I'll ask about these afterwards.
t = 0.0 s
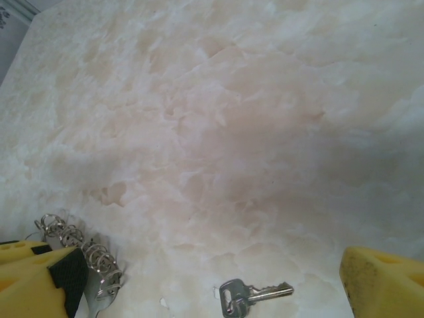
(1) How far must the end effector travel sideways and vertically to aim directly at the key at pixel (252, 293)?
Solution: 2.7 cm right and 8.9 cm down
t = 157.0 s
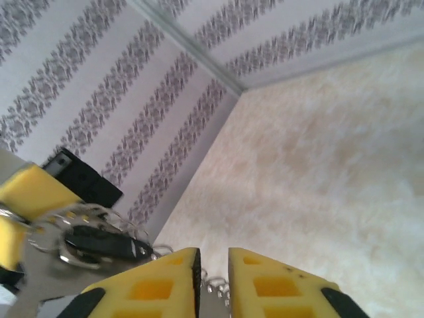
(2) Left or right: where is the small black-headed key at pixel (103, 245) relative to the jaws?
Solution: Left
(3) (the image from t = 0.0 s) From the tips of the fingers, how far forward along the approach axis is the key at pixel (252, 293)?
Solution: ~5.4 cm
